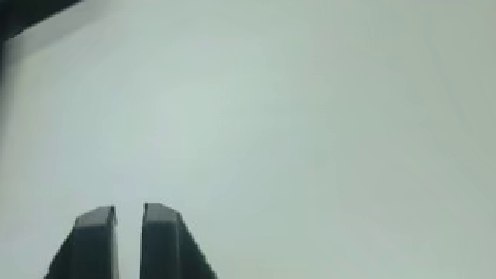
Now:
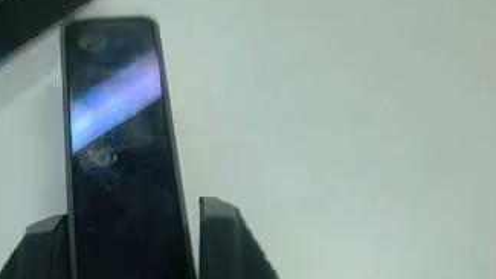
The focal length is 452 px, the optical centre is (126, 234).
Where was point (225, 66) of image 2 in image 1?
[169, 51]
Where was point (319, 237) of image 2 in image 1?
[202, 194]
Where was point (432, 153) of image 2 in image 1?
[316, 145]
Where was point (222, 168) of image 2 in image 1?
[142, 130]
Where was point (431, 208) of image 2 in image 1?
[299, 186]
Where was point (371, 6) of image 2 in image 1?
[308, 20]
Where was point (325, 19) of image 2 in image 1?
[265, 25]
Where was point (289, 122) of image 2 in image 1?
[207, 103]
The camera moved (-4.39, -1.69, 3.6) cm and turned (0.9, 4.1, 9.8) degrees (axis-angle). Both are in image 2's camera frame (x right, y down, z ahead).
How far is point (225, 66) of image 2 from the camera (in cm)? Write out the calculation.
Same point in image 1: (169, 51)
Lens distortion: small
Corrected for the turn = (169, 51) rotated by (-0.9, -4.1, -9.8) degrees = (106, 58)
Shift in x = 106 - 225 = -119 px
Pixels from centre = 106 - 126 = -20 px
Depth = (focal length × move right - pixels from centre × move ahead) / shift = (452 × (-4.39) - (-20) × 3.6) / (-119) = (-1984.28 - (-72)) / (-119) = -1912.28 / (-119) = 16.1 cm
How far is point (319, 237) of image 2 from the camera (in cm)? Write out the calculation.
Same point in image 1: (202, 194)
Lens distortion: small
Corrected for the turn = (202, 194) rotated by (-0.9, -4.1, -9.8) degrees = (162, 192)
Shift in x = 162 - 319 = -157 px
Pixels from centre = 162 - 126 = 36 px
Depth = (focal length × move right - pixels from centre × move ahead) / shift = (452 × (-4.39) - 36 × 3.6) / (-157) = (-1984.28 - 129.6) / (-157) = -2113.88 / (-157) = 13.5 cm
